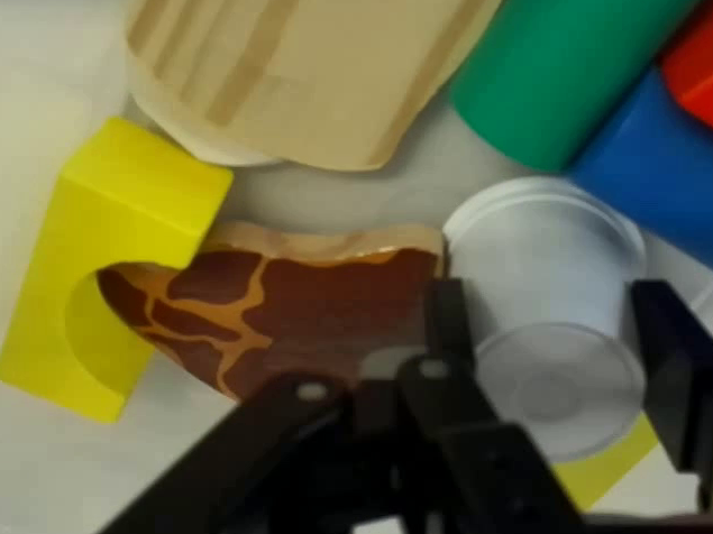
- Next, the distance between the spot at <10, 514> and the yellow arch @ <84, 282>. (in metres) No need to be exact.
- 0.13 m
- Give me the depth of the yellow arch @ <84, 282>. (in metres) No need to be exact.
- 0.18 m
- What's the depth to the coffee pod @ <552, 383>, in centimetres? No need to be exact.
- 15 cm
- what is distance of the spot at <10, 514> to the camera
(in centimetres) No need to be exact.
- 27 cm
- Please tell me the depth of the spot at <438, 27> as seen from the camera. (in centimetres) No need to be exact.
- 16 cm
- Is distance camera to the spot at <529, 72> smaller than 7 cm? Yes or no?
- no
